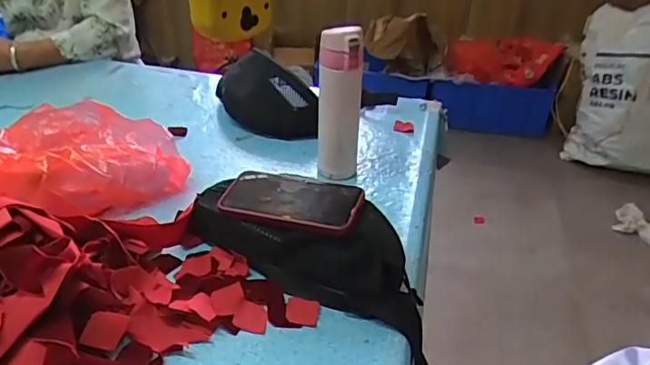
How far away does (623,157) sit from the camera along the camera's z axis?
6.843 feet

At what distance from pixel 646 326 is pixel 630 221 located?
48.7cm

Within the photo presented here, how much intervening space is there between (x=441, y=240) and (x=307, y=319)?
1177mm

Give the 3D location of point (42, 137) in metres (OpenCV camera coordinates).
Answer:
(-0.401, -0.064, 0.742)

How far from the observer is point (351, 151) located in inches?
31.05

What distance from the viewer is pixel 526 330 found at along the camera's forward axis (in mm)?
1472

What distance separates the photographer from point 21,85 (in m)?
0.990

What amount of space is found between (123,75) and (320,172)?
552 mm

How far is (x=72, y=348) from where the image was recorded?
46.1cm

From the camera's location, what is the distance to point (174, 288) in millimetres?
576

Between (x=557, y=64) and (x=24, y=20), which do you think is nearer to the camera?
(x=24, y=20)

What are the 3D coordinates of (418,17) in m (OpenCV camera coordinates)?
(0.381, -0.668, 2.122)

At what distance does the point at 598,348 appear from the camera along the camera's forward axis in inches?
57.72

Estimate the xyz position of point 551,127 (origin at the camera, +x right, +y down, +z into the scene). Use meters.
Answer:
(1.043, -0.253, 2.413)

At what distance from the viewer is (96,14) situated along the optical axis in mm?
1167

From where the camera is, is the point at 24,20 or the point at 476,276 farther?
the point at 476,276

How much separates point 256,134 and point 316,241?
1.200 feet

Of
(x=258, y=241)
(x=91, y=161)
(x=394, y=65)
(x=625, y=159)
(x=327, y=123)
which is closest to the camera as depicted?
(x=258, y=241)

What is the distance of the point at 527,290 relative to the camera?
1.611m

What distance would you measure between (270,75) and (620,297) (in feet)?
4.278

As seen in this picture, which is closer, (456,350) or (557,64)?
(456,350)

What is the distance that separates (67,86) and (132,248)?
51.0 centimetres

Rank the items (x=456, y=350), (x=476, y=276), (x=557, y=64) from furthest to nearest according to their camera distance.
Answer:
(x=557, y=64)
(x=476, y=276)
(x=456, y=350)
